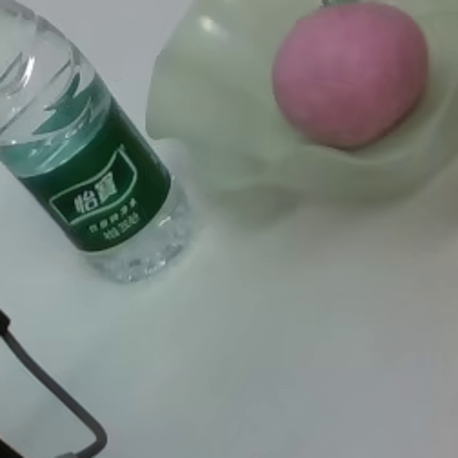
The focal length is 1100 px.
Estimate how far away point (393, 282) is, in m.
0.449
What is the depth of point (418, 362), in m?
0.416
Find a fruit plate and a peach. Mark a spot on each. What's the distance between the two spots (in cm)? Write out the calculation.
Fruit plate: pixel (228, 133), depth ≈ 52.4 cm
Peach: pixel (349, 71), depth ≈ 47.2 cm
Offset across the image ≈ 4.7 cm
Depth offset = 52.4 − 47.2 = 5.2 cm
Distance = √(offset across the image² + depth offset²) = √(4.7² + 5.2²) = 7.0 cm
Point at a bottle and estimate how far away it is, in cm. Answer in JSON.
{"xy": [55, 133], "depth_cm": 48.6}
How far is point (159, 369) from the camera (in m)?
0.498
